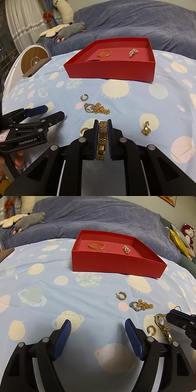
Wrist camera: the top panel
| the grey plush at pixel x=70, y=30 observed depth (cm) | 99 |
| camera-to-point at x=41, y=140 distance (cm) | 10 |
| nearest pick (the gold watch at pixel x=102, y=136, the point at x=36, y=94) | gold watch at pixel x=102, y=136 |
